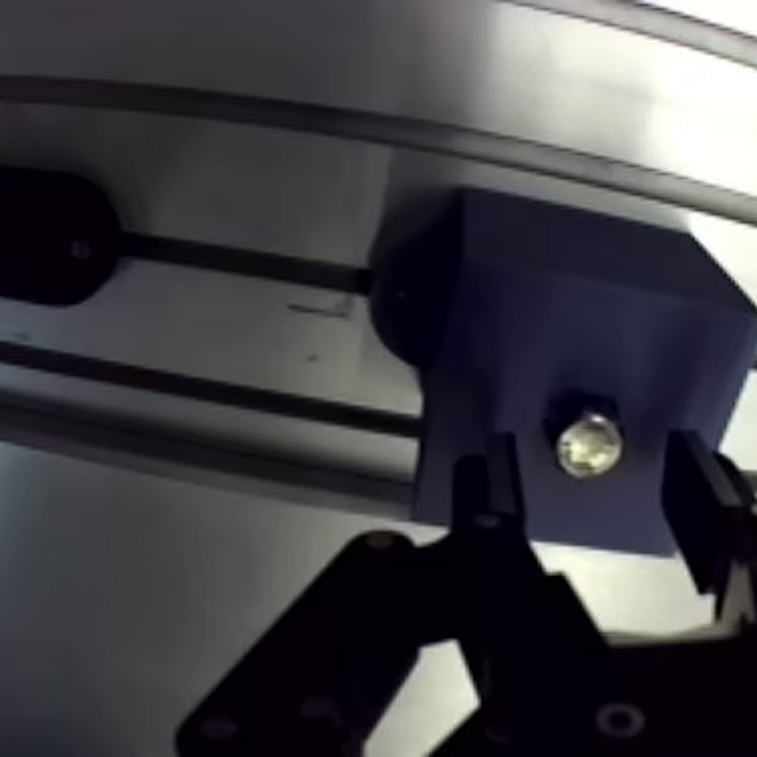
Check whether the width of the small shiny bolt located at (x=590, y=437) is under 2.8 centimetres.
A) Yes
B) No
A
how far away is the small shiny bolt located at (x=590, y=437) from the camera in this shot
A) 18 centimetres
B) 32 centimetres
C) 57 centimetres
A
